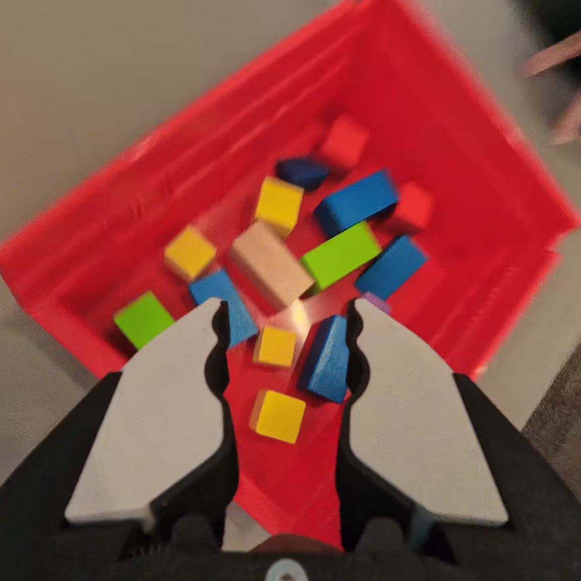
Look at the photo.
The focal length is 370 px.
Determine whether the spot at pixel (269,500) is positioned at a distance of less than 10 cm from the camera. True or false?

False

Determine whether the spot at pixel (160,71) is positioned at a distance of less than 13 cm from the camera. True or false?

False

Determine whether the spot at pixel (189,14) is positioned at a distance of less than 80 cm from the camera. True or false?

True

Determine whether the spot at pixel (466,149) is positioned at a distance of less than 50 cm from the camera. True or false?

True

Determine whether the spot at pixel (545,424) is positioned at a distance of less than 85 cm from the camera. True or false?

False

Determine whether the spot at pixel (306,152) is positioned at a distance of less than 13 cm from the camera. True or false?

False

